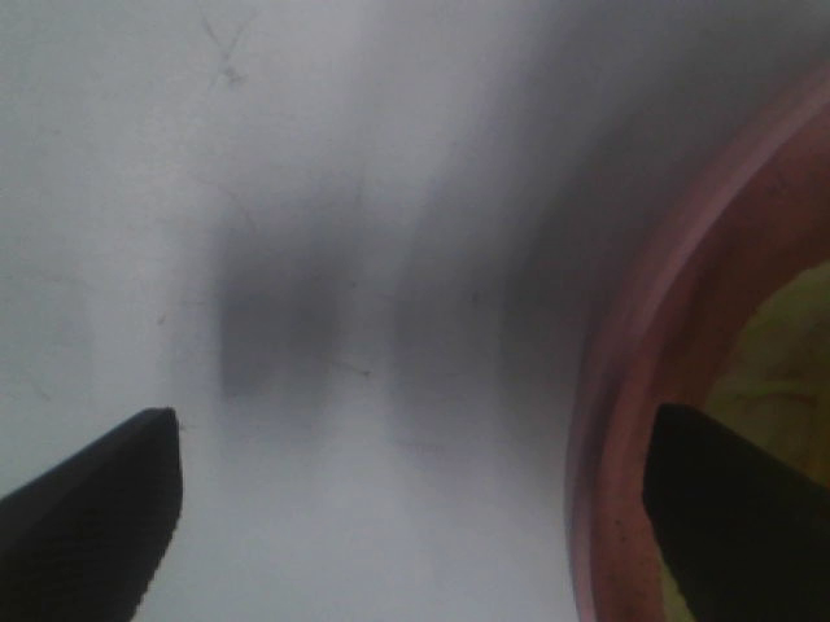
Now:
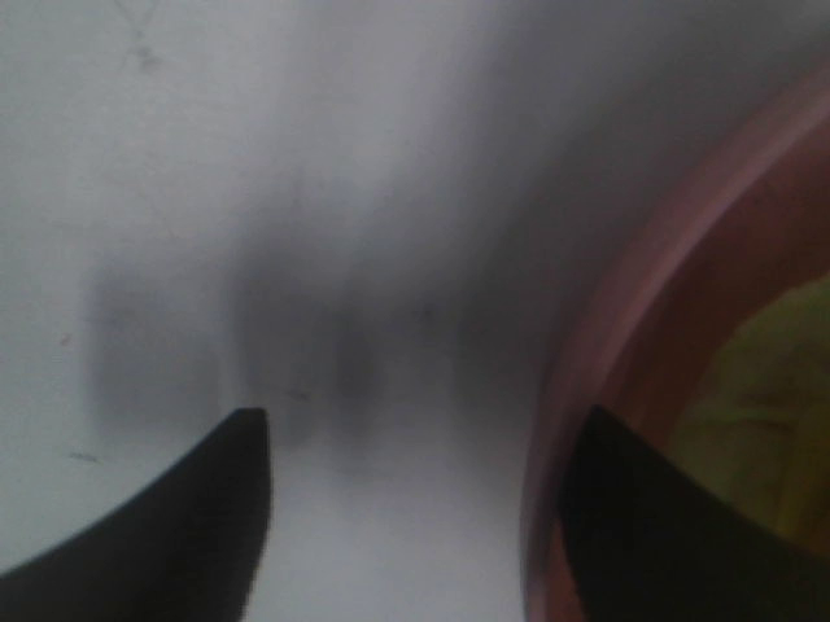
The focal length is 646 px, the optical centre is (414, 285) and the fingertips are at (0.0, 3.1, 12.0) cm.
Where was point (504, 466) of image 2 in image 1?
[545, 438]
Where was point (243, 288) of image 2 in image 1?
[314, 274]
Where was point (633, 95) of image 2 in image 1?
[655, 96]
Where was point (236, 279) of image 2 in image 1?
[308, 266]
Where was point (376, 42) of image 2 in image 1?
[427, 55]
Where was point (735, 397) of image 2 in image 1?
[760, 371]
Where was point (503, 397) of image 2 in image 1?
[545, 373]
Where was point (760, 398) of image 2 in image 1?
[783, 372]
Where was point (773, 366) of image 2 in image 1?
[793, 337]
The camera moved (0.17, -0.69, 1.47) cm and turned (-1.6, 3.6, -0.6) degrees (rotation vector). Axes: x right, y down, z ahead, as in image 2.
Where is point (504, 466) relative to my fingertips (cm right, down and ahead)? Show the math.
Same point in image 1: (545, 438)
Lens distortion: small
With the camera's turn undone = (545, 438) rotated by (1.6, -3.6, 0.6) degrees = (501, 419)
Disparity in y = 419 - 466 = -47 px
Pixels from centre = 419 - 285 = 134 px
Depth = (focal length · move down - pixels from centre · move ahead) / disparity = (646 · (-0.69) - 134 · 1.47) / (-47) = (-445.74 - 196.98) / (-47) = -642.72 / (-47) = 13.7 cm
Right of the camera = (x - centre x) · depth / focal length = (504 - 414) · 13.7 / 646 = 1.9 cm
Down from the camera = (y - centre y) · depth / focal length = (466 - 285) · 13.7 / 646 = 3.8 cm
From the fingertips = (right, down, depth) - fingertips = (1.9, 3.8, 13.7) - (0.0, 3.1, 12.0) = (1.9, 0.7, 1.7) cm
Would the fingertips close on that exact spot? maybe
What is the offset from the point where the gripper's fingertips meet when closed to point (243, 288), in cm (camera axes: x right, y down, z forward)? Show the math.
Same point in image 1: (314, 274)
Lens distortion: small
With the camera's turn undone = (314, 274) rotated by (1.6, -3.6, 0.6) degrees = (272, 254)
Disparity in y = 254 - 288 = -34 px
Pixels from centre = 254 - 285 = -31 px
Depth = (focal length · move down - pixels from centre · move ahead) / disparity = (646 · (-0.69) - (-31) · 1.47) / (-34) = (-445.74 - (-45.57)) / (-34) = -400.17 / (-34) = 11.8 cm
Right of the camera = (x - centre x) · depth / focal length = (243 - 414) · 11.8 / 646 = -3.1 cm
Down from the camera = (y - centre y) · depth / focal length = (288 - 285) · 11.8 / 646 = 0.1 cm
From the fingertips = (right, down, depth) - fingertips = (-3.1, 0.1, 11.8) - (0.0, 3.1, 12.0) = (-3.1, -3.0, -0.2) cm
Would the fingertips close on that exact spot? no
